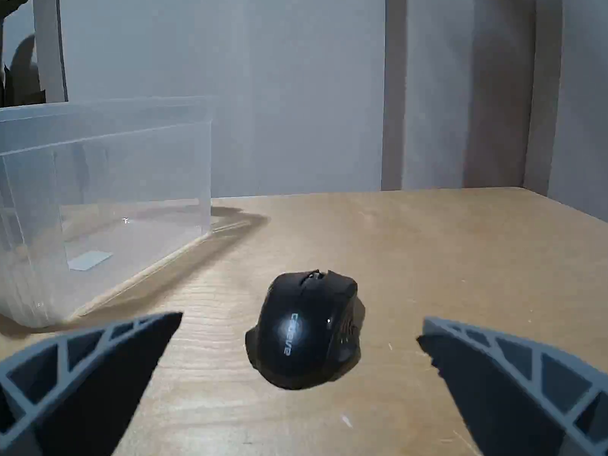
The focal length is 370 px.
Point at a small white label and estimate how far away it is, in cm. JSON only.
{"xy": [89, 260], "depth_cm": 28.8}
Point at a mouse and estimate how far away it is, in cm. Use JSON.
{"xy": [304, 326], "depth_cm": 22.3}
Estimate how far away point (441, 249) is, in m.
0.394
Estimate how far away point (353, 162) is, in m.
1.501
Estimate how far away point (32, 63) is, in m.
1.248
